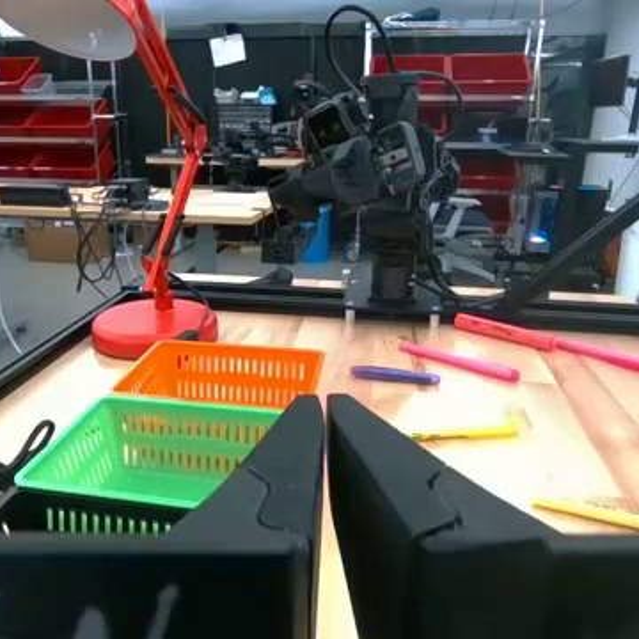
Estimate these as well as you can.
Prompt: Sideways adjustment for the yellow marker at pixel (591, 512)?
A) 200 millimeters to the right B) 200 millimeters to the left
Response: A

Prompt: Measure the gap from the fingertips to the orange bin at pixel (201, 371).
A) 422 millimeters B) 223 millimeters
Response: A

Prompt: Along the gripper's pointing direction, would the yellow marker at pixel (591, 512) lie beyond a 100 millimeters advance?
A) No B) Yes
Response: B

